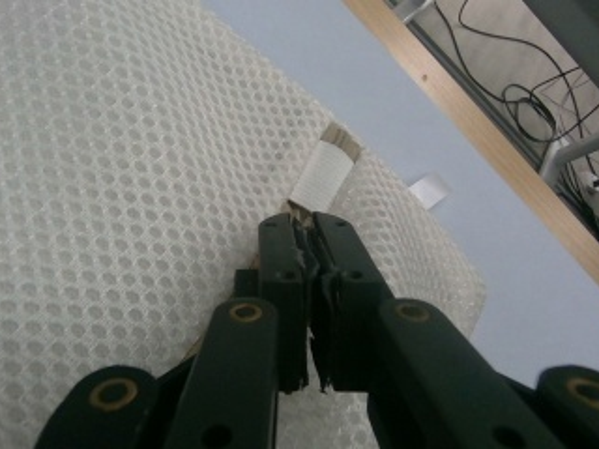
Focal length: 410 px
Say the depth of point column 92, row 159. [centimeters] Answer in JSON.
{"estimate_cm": 9.6}
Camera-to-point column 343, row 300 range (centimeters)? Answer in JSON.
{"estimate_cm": 7.3}
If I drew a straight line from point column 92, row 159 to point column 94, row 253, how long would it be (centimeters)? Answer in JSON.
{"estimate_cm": 2.3}
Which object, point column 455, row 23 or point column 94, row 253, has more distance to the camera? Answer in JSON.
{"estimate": "point column 455, row 23"}
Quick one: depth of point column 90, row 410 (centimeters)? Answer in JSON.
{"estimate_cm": 5.0}
